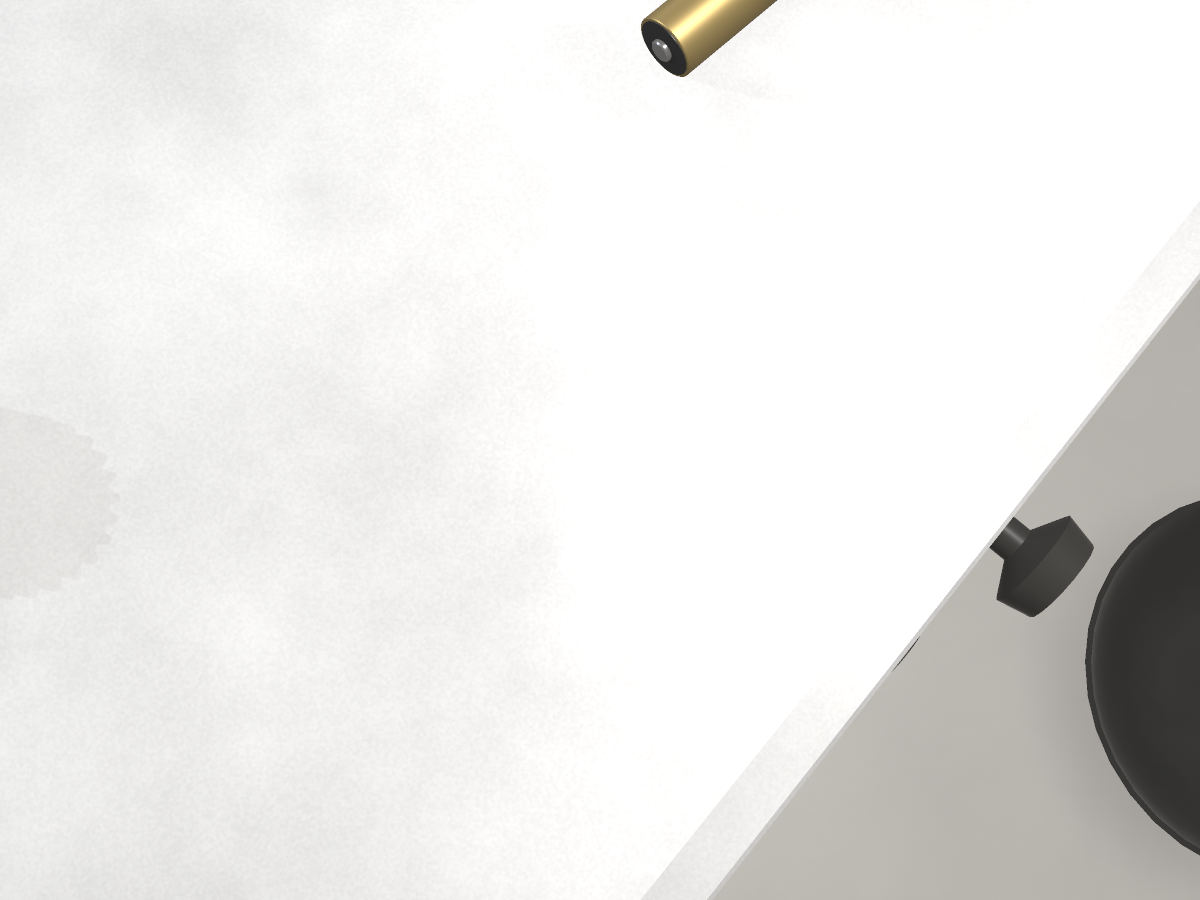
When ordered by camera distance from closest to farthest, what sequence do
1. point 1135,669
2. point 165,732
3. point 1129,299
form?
point 165,732 → point 1129,299 → point 1135,669

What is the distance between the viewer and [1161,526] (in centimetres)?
74.5

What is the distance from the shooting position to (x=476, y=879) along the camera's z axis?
269mm

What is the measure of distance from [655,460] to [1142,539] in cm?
52.0

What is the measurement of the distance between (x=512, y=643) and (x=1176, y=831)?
53.8cm

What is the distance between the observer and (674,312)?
0.300 metres

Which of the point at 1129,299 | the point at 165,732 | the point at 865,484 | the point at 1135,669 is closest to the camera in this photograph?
the point at 165,732

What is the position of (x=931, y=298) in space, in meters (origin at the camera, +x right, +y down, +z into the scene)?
(0.067, -0.031, 0.304)

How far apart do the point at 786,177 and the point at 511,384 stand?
7.2 centimetres

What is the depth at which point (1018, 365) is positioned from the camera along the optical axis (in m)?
0.302

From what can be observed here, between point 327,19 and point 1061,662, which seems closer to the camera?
point 327,19

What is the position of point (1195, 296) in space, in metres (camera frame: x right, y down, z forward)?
(0.330, -0.085, 0.831)

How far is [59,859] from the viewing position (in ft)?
0.869

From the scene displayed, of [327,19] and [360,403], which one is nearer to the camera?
[360,403]

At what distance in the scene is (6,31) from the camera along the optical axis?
1.000ft

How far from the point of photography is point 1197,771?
75.8 cm

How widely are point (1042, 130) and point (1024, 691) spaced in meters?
0.506

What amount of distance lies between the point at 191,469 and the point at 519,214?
8.2cm

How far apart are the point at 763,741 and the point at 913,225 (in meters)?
0.110

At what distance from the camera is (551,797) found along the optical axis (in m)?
0.274

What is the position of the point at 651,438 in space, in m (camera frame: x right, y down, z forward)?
(0.010, -0.002, 0.292)

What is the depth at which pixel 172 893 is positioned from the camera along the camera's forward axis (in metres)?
0.265
